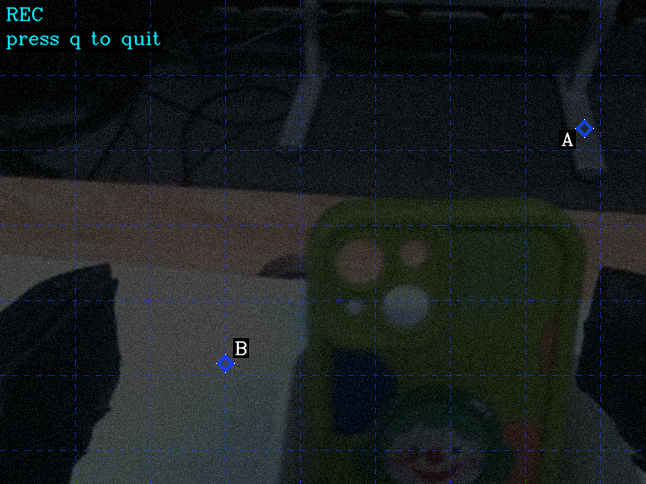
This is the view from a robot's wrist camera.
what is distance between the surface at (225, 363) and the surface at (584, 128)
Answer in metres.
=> 1.47 m
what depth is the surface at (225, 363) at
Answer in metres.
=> 0.27 m
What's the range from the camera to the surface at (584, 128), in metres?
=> 1.49 m
